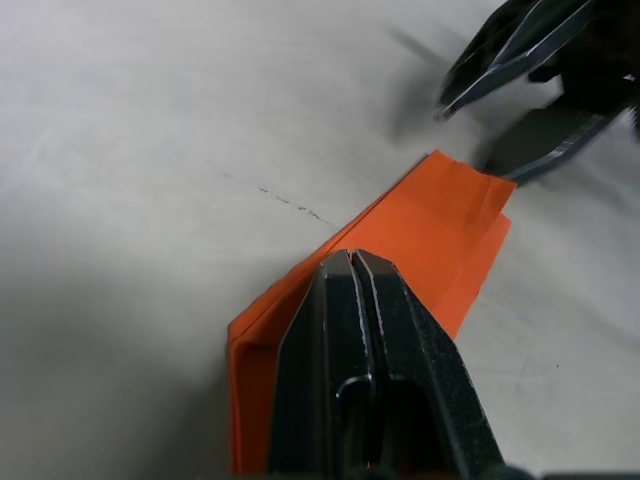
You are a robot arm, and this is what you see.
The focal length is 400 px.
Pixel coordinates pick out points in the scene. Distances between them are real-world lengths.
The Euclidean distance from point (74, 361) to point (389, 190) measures 0.099 m.
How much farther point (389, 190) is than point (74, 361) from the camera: 0.056 m.
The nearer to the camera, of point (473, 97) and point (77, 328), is point (77, 328).
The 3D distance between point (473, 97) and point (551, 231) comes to 0.058 m.
